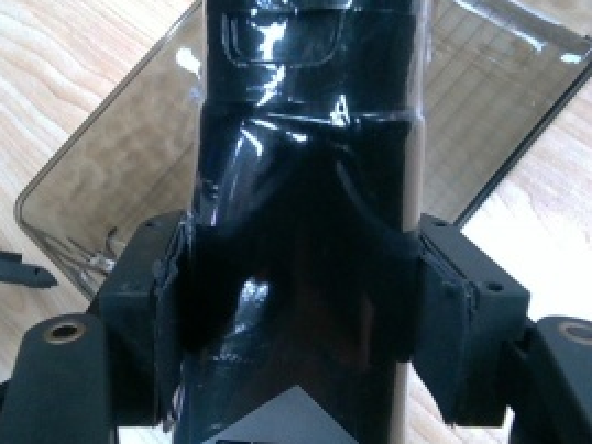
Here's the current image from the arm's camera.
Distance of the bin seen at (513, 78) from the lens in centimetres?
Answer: 26.1
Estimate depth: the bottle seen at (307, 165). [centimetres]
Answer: 7.5
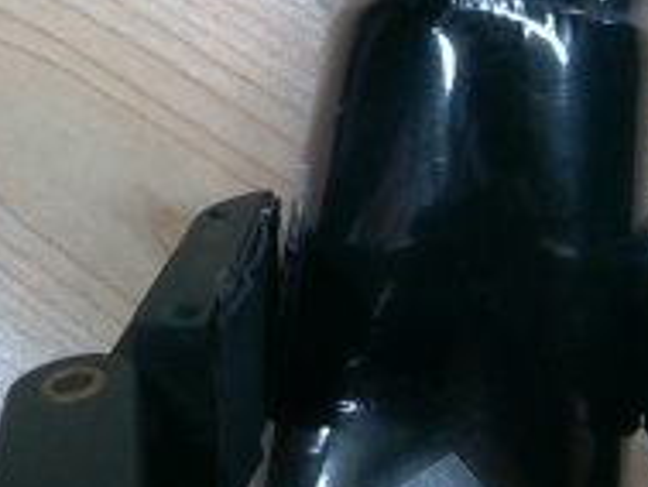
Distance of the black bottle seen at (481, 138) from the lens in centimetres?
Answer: 7.2
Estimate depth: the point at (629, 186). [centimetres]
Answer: 7.5
